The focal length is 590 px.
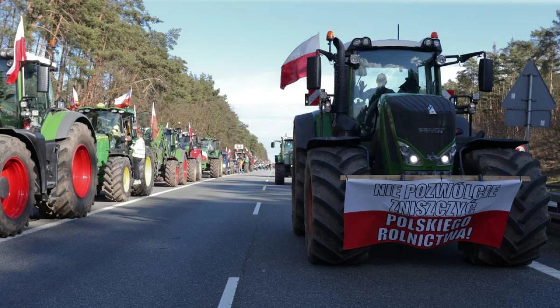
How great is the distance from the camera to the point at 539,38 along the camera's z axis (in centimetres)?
5594

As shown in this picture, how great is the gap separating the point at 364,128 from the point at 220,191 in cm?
1336

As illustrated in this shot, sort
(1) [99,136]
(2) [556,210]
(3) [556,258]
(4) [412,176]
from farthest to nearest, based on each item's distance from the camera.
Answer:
(1) [99,136], (2) [556,210], (3) [556,258], (4) [412,176]

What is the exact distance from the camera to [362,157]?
6.38m

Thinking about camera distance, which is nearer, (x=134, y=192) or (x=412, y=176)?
(x=412, y=176)

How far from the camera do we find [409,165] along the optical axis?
6305 mm

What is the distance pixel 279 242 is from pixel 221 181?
21.5 m

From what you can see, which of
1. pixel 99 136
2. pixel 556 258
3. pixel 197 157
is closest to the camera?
pixel 556 258

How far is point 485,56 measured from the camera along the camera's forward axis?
7.29 meters

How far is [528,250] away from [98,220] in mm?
7502

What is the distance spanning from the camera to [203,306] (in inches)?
197

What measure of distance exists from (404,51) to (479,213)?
2813 mm

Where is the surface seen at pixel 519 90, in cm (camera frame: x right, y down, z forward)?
(428, -113, 1057)

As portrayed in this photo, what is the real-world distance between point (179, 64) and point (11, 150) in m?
45.2

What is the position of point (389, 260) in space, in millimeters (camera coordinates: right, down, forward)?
(1283, 1251, 6941)

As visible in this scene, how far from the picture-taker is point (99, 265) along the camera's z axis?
21.9ft

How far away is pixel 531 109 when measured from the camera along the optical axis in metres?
10.5

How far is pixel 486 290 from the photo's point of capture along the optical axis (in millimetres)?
5484

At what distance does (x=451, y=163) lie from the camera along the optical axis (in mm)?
6363

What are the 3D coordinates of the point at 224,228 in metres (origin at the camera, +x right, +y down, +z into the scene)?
(-0.95, 1.27, 10.06)

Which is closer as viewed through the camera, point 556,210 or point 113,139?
point 556,210

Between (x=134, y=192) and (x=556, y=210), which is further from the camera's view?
(x=134, y=192)

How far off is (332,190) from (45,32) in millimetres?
30572
